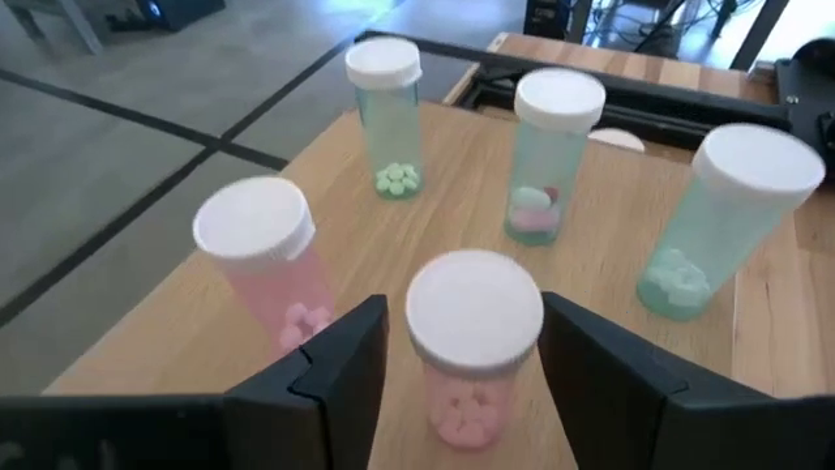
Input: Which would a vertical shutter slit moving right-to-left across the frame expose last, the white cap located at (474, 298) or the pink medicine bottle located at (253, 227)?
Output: the pink medicine bottle
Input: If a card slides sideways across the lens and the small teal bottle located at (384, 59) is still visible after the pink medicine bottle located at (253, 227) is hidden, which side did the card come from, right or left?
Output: left
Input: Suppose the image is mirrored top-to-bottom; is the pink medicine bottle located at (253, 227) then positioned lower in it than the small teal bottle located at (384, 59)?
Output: no
